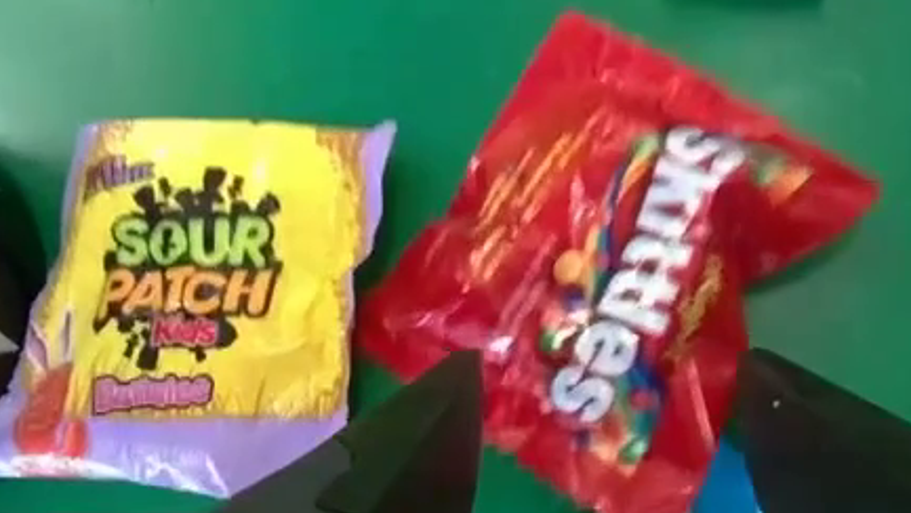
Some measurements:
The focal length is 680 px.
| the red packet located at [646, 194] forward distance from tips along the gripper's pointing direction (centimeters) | 2 |
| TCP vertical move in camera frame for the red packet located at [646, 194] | up |
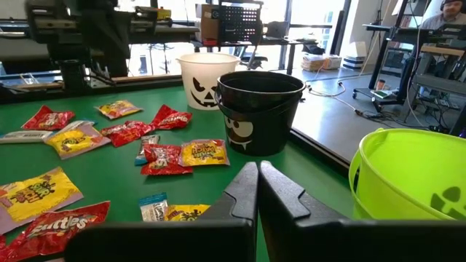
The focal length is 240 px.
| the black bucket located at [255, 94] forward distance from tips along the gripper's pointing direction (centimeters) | 25 |
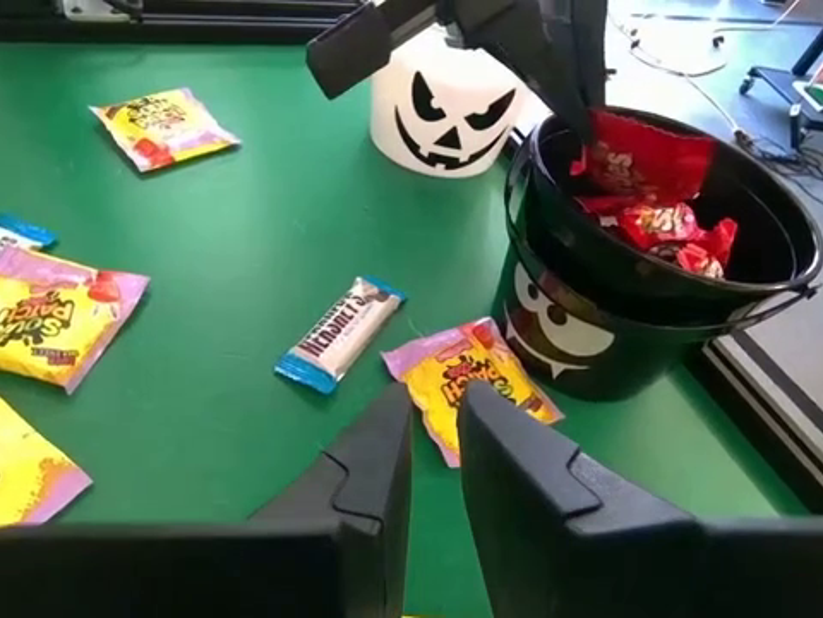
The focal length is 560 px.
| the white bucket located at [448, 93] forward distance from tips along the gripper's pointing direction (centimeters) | 32 |
